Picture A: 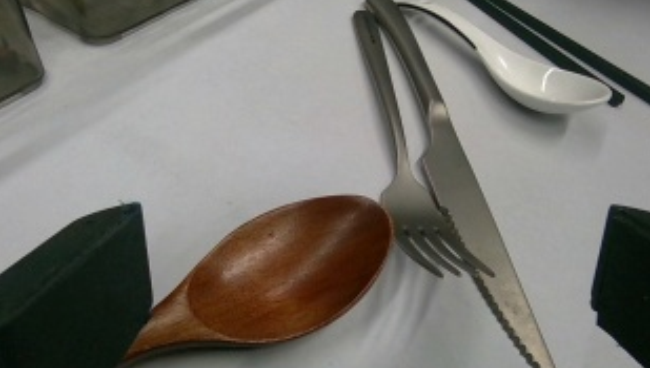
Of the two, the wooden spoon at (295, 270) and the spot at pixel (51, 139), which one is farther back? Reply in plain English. The spot at pixel (51, 139) is the farther one.
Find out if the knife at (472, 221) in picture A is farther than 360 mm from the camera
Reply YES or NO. NO.
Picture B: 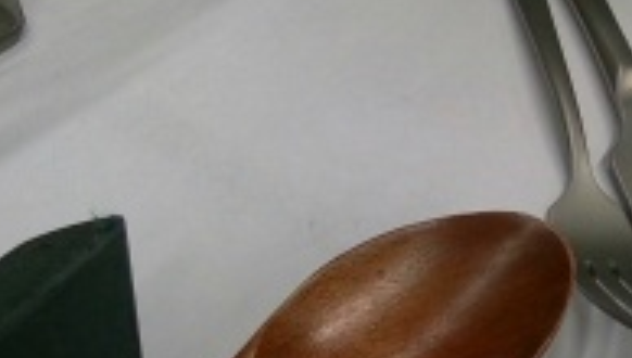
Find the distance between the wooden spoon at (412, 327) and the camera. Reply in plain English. About 136 mm.
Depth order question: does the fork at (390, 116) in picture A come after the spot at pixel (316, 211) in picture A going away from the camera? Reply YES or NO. YES.
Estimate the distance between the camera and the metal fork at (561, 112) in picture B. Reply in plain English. About 190 mm.
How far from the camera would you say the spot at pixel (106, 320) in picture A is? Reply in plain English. About 71 mm from the camera.
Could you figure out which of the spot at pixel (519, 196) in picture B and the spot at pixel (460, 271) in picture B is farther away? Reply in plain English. My answer is the spot at pixel (519, 196) in picture B.
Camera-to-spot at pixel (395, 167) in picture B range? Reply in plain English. Maybe 178 mm.
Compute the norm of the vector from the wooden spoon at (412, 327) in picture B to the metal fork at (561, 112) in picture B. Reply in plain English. My estimate is 87 mm.
